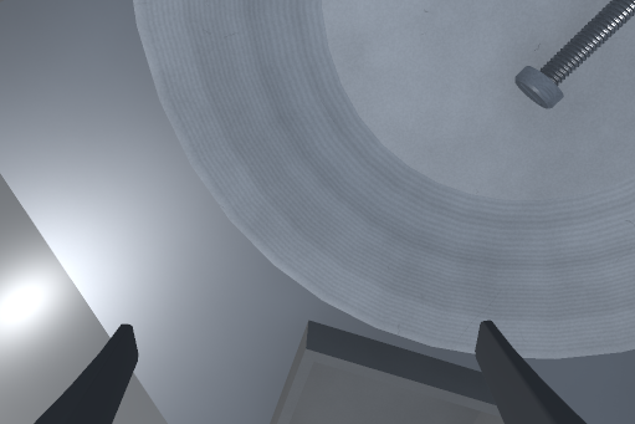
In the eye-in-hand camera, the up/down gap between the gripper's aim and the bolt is 6.8 cm up.
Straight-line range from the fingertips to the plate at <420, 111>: 8.7 cm.
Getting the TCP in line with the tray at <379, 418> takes 3.5 cm right and 9.9 cm down.
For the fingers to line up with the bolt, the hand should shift 8.4 cm right.
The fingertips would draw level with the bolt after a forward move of 5.0 cm.
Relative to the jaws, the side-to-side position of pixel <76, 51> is 8.3 cm left.
